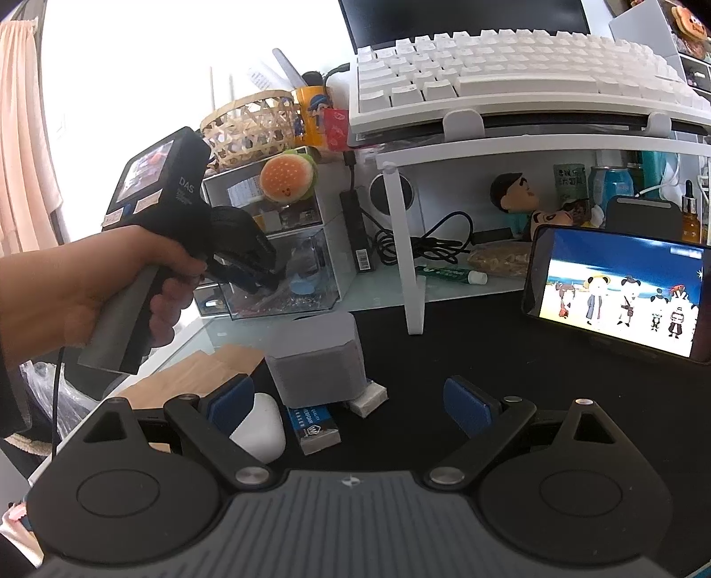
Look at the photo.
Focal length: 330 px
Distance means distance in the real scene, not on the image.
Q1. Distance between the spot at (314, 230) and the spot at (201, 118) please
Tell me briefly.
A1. Best guess: 35.3 cm.

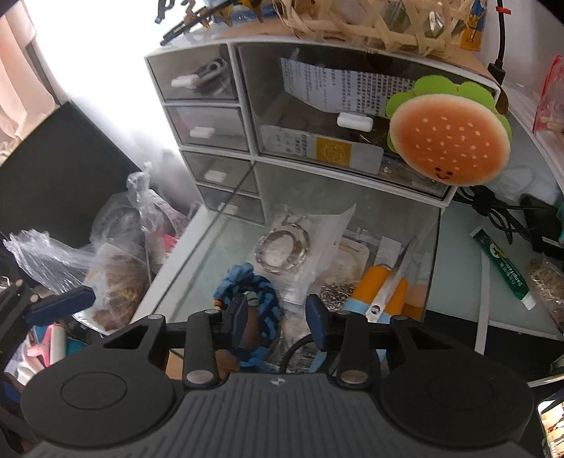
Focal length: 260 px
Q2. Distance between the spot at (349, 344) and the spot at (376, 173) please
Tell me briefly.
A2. Best guess: 12.7 cm.

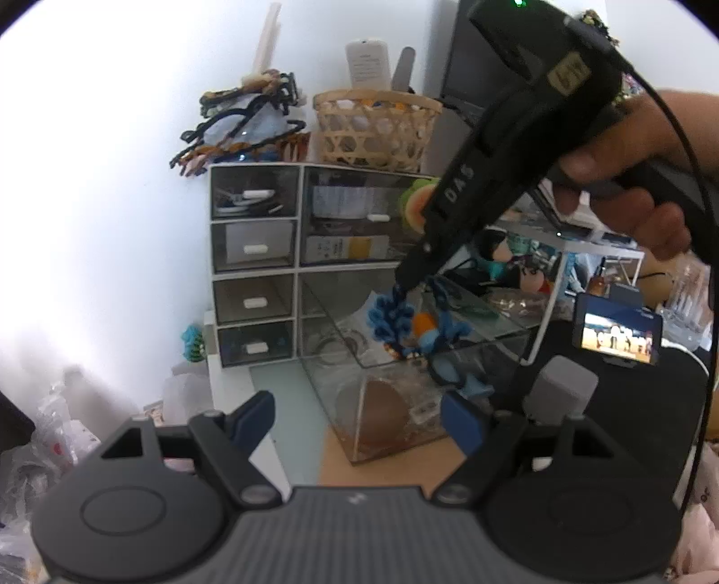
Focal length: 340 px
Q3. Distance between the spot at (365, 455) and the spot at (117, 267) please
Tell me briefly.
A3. Best guess: 37.0 cm.

